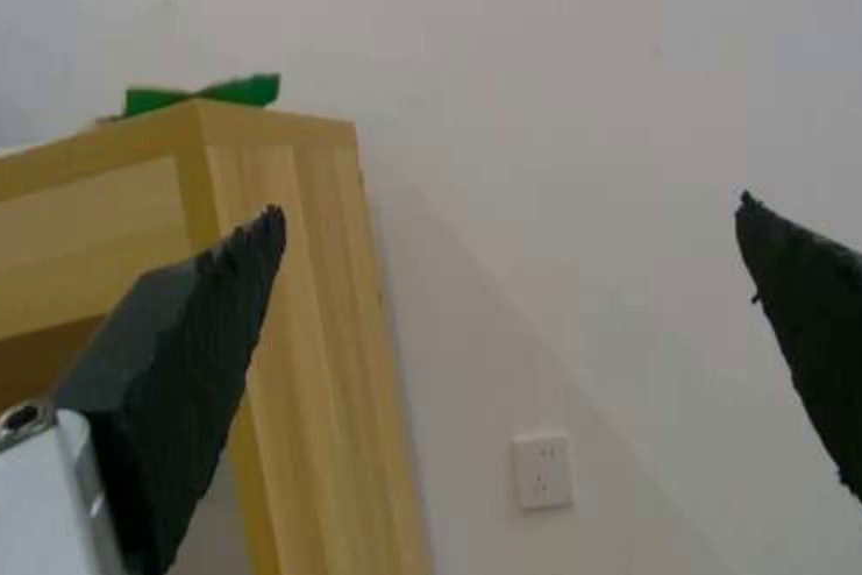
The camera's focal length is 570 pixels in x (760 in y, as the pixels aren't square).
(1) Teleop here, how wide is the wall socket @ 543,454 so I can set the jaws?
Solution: Just about 0.087 metres.
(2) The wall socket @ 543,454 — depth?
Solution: About 0.866 metres.
